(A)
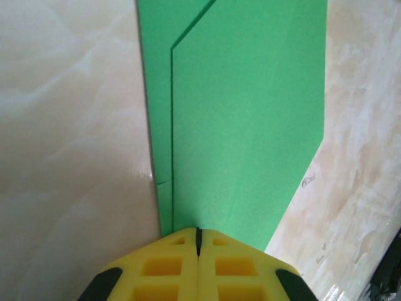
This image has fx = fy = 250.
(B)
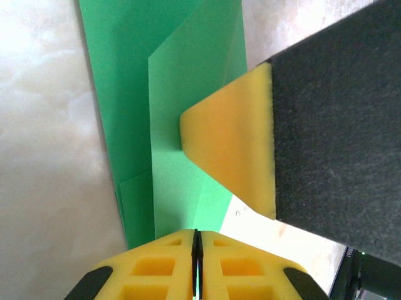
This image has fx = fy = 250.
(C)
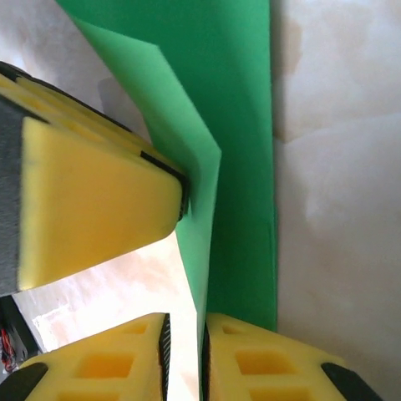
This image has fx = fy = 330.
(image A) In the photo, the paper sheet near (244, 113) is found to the right of the gripper.
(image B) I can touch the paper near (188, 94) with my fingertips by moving 0.4 cm left, 5.2 cm up and 1.7 cm forward.
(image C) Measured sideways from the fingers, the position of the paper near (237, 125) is 1.3 cm right.
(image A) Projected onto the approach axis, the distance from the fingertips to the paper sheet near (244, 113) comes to 2.3 cm.
